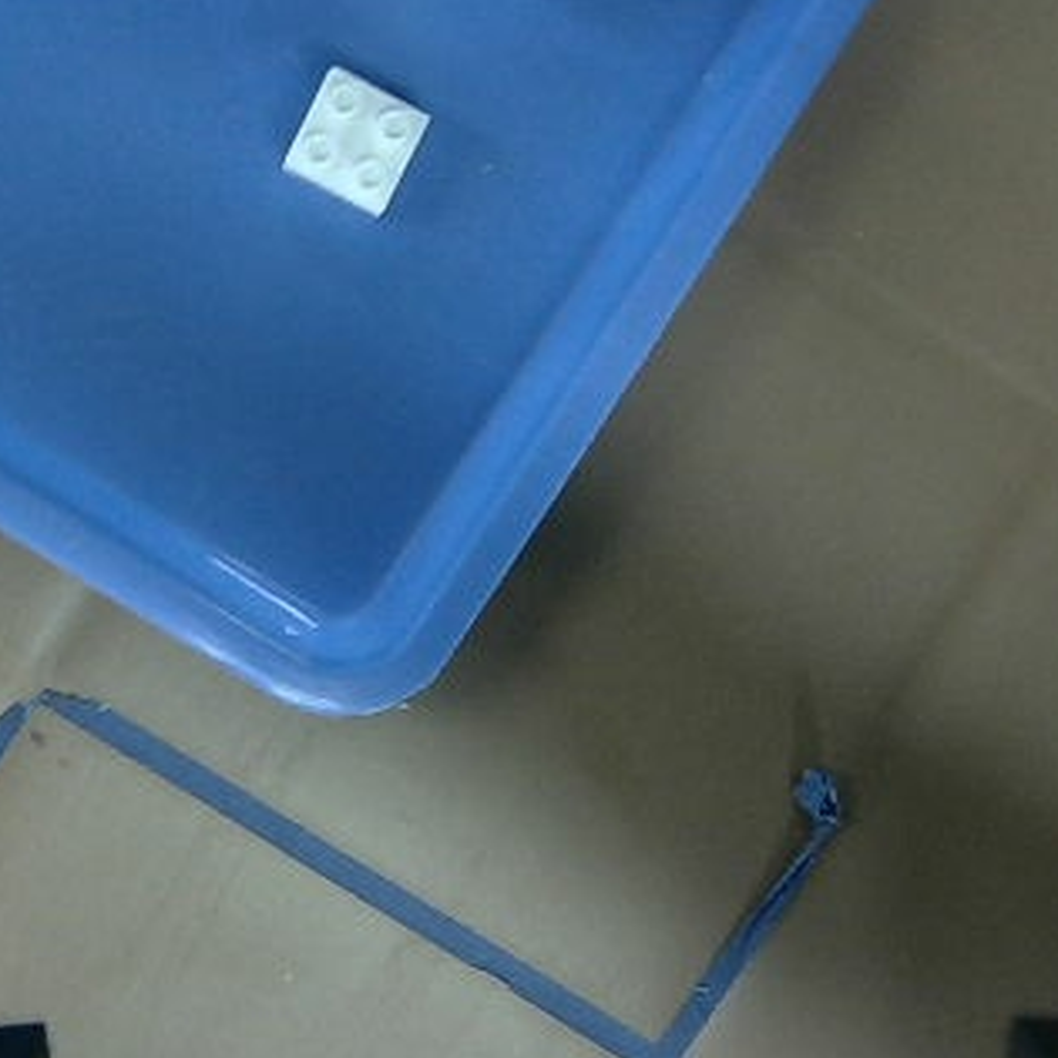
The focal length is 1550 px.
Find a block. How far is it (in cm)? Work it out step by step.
Position in the image: (357, 139)
Opposite edges: (329, 194), (382, 88)
Size in the image = √((382 − 329)² + (194 − 88)²) = 119 px
True size ≈ 3.5 cm
Distance = focal length × true size / size in the image = 1550 × 3.5 / 119 = 45.6 cm
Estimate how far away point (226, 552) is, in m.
0.489
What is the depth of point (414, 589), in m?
0.482
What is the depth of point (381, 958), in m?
0.514
